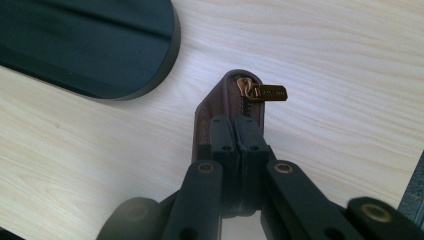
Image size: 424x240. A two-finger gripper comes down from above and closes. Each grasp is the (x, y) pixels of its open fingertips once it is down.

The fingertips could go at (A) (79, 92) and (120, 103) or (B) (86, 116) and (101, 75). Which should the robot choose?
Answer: B

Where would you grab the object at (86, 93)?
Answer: [[82, 102], [88, 84]]

